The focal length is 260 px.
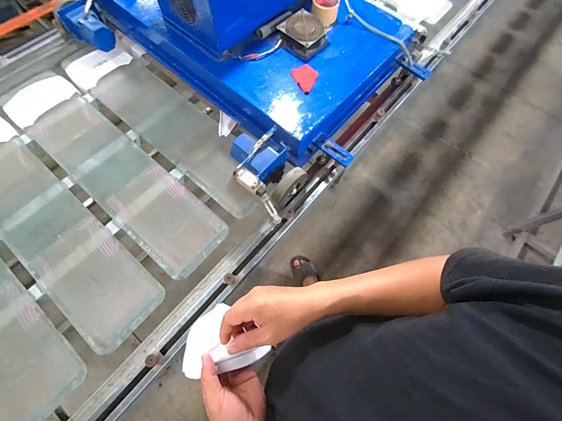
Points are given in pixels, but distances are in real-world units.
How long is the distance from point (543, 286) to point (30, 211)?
103.6cm

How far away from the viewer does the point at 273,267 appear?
1544mm

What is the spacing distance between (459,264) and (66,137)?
1.083 m

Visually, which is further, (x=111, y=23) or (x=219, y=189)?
(x=111, y=23)

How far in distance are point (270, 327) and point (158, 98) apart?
35.27 inches

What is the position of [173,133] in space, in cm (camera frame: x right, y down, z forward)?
(-35.4, -25.4, 84.8)

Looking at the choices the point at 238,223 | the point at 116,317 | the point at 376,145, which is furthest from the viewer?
the point at 376,145

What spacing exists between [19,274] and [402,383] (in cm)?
89.2

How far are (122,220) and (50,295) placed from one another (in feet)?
0.793

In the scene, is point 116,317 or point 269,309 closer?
point 269,309

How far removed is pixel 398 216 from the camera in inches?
66.71

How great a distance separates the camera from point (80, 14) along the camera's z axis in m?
0.875

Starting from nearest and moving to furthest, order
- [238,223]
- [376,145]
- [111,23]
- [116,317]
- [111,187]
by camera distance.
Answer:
1. [116,317]
2. [111,187]
3. [111,23]
4. [238,223]
5. [376,145]

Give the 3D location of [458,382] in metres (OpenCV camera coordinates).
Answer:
(0.127, 0.124, 0.184)

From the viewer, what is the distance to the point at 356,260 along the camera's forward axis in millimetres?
1558

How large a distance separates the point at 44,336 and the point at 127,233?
0.286 meters

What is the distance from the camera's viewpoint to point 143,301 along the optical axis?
64.9 cm

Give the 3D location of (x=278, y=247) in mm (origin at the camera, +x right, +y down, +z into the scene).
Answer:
(-15, 230, 1591)

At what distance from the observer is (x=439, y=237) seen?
1.585 meters

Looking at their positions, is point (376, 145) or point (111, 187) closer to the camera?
point (111, 187)

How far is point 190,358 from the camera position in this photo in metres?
0.426

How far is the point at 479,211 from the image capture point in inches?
66.31

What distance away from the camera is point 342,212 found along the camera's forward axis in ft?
5.351
